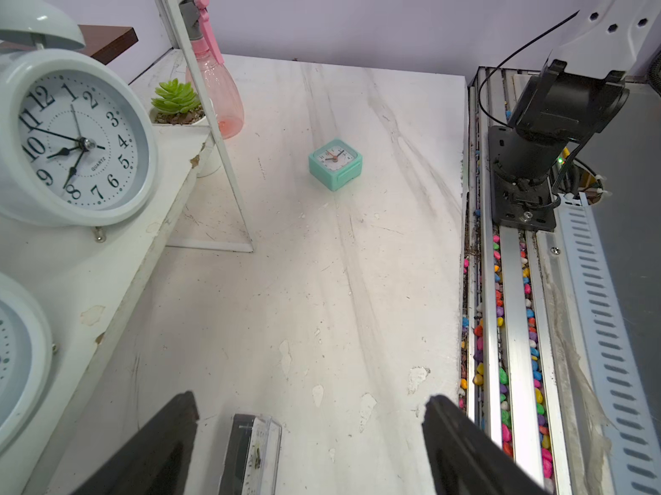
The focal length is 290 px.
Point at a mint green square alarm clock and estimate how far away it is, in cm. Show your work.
Pixel: (335, 162)
Edges: (315, 177), (356, 150)
Size in the image = sqrt((356 - 315)^2 + (177 - 150)^2) = 49 px
Physical size ≈ 7.1 cm
Distance = focal length * physical size / size in the image = 290 * 7.1 / 49 = 42.0 cm
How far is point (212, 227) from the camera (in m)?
0.399
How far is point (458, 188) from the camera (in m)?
0.418
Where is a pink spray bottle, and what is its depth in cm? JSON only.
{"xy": [223, 92], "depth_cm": 46.7}
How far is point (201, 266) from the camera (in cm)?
36.4
